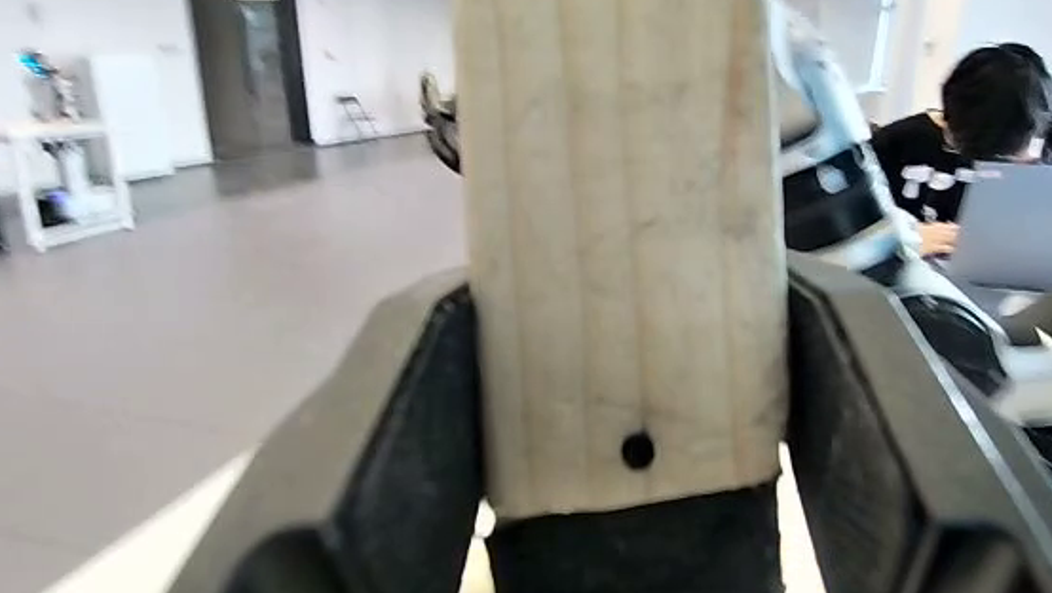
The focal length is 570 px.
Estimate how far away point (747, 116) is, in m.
0.074
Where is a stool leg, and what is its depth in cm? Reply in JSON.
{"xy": [623, 141], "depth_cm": 7.5}
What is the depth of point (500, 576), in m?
0.079
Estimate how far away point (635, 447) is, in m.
0.077
